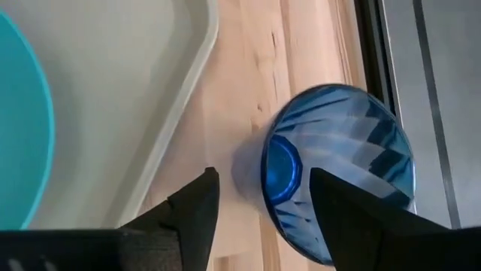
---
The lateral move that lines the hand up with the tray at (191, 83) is 2.1 inches left.
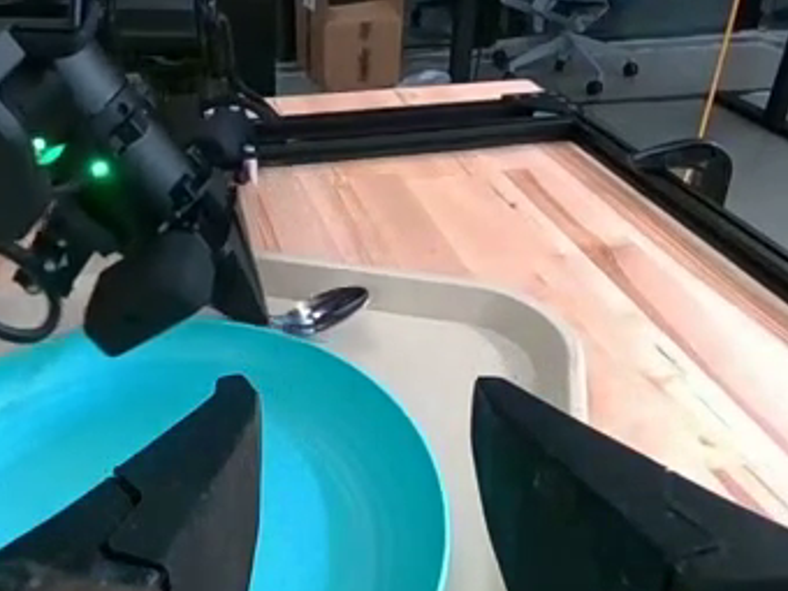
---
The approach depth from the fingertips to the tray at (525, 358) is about 11.2 inches.
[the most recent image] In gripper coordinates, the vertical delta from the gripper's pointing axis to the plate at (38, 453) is 5.7 inches down.
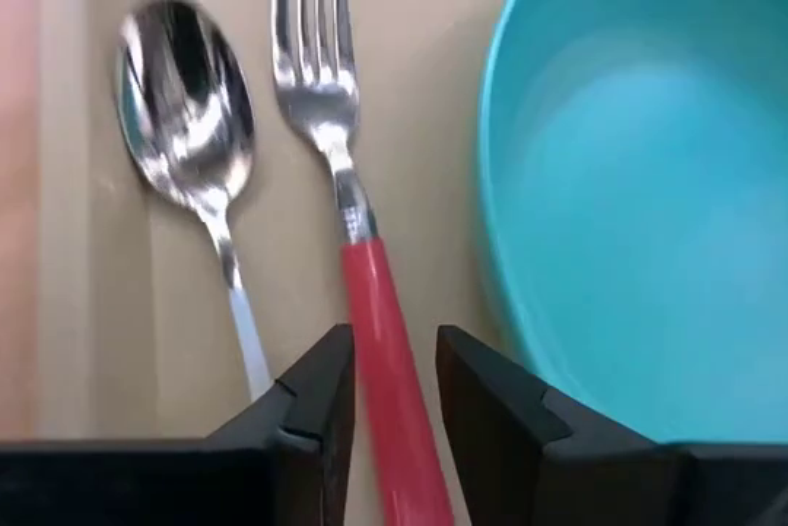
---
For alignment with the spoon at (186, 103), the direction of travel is left.
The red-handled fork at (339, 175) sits 6.0 inches from the camera.
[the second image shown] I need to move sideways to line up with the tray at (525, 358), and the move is 4.3 inches right.
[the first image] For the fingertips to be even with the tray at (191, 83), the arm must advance 3.8 inches.
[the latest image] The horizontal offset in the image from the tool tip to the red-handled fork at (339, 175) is 0.7 inches left.
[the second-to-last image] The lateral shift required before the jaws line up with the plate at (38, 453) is 5.5 inches left.
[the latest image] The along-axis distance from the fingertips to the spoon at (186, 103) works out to 2.1 inches.
